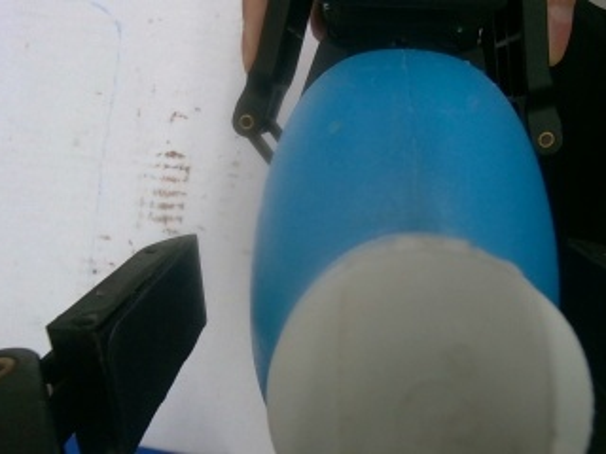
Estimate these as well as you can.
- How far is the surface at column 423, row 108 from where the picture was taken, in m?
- 0.076 m
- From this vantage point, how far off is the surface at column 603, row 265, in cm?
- 8.1 cm
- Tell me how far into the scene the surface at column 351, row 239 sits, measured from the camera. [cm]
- 6.7 cm
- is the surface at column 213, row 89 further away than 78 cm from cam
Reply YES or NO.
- NO
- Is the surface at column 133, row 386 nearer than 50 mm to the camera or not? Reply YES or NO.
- NO
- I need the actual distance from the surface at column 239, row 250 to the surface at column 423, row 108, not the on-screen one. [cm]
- 29.9 cm
